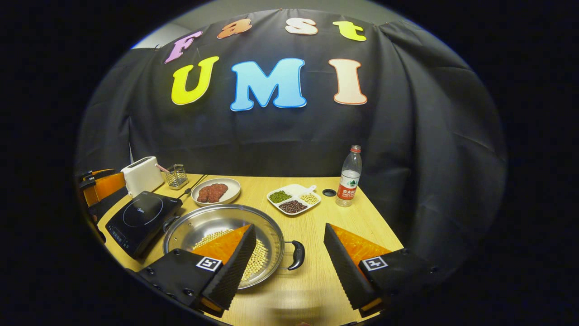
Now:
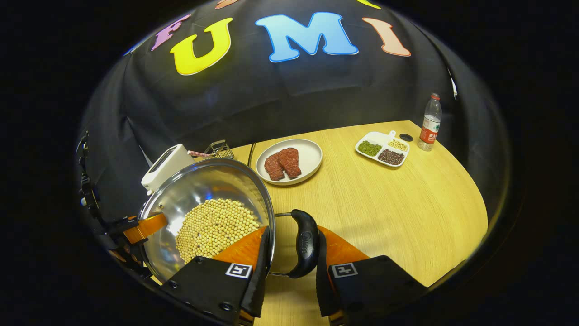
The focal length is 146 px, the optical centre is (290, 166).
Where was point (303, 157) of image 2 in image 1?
[227, 192]
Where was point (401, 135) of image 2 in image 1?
[325, 190]
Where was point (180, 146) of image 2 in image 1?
[153, 158]
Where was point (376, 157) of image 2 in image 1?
[278, 205]
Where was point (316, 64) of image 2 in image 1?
[266, 116]
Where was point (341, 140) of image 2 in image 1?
[266, 187]
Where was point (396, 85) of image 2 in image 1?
[338, 140]
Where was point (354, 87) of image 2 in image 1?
[293, 141]
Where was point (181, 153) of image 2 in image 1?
[151, 163]
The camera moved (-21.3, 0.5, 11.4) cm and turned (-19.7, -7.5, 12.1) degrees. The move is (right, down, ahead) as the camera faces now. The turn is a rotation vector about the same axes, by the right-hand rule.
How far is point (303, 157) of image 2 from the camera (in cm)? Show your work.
Same point in image 1: (227, 192)
Lens distortion: too large to triangulate
Estimated depth ≈ 46.0 cm
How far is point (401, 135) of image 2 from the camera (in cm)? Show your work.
Same point in image 1: (325, 190)
Lens distortion: too large to triangulate
Estimated depth ≈ 43.5 cm
